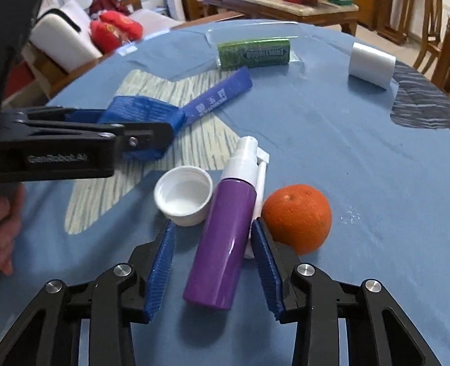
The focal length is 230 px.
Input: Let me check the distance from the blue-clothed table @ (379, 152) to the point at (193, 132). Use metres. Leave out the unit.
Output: 0.164
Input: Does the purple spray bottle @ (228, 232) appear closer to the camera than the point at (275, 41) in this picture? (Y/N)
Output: Y
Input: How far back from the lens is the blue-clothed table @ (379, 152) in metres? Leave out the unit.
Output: 0.166
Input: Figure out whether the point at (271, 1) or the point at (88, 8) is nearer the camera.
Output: point at (271, 1)
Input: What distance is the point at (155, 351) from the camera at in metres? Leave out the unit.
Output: 0.104
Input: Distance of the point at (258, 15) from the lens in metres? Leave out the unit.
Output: 1.458
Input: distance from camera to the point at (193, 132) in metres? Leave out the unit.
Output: 0.199
